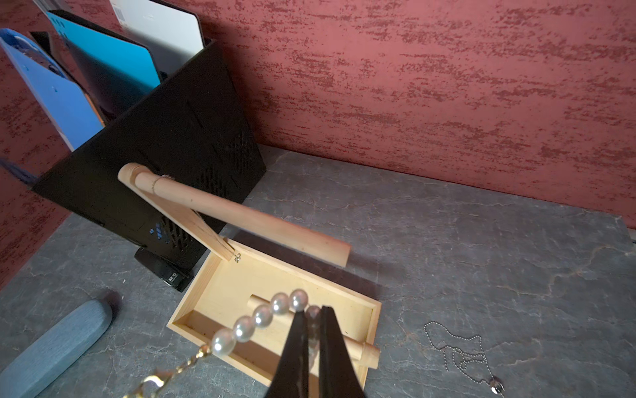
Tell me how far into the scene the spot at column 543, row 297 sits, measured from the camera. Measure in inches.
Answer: 14.2 in
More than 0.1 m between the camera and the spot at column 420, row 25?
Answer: yes
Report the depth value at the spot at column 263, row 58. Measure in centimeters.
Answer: 40.2 cm
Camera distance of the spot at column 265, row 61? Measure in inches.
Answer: 16.0 in
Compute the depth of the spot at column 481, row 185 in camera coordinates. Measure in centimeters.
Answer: 47.0 cm
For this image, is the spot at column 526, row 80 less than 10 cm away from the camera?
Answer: no
